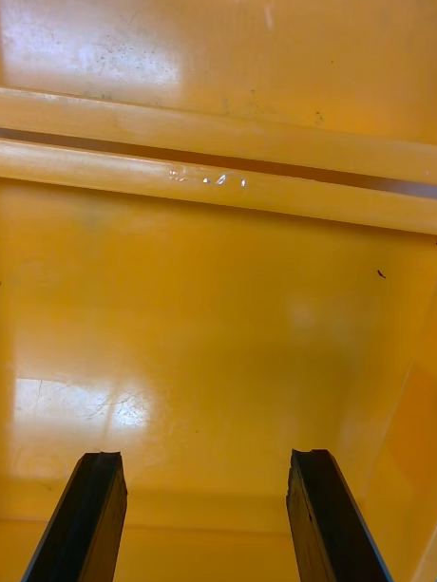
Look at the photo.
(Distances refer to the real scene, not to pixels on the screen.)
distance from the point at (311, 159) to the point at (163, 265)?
Approx. 0.110 meters
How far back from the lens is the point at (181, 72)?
Approx. 0.194 meters
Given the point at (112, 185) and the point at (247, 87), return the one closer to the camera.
The point at (112, 185)
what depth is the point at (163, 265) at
Approx. 0.227 meters
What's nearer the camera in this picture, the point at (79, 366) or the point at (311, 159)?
The point at (311, 159)
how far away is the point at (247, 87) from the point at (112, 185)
Approx. 0.101 meters
